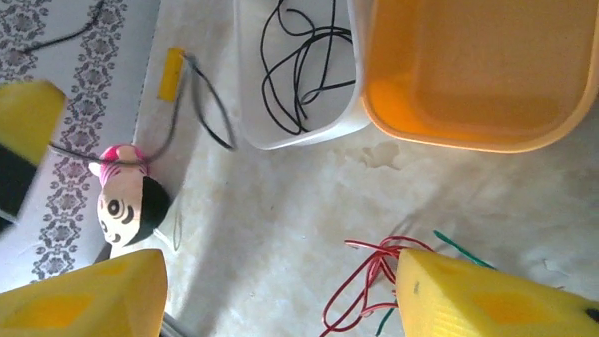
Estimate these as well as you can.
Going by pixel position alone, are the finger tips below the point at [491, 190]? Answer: Yes.
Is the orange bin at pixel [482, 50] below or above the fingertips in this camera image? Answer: In the camera image, the orange bin at pixel [482, 50] is above the fingertips.
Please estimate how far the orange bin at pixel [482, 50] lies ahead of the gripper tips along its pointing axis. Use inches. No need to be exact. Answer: 10 inches in the pointing direction.
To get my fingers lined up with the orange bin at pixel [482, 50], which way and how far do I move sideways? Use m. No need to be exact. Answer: My estimate is 0.17 metres to the right.
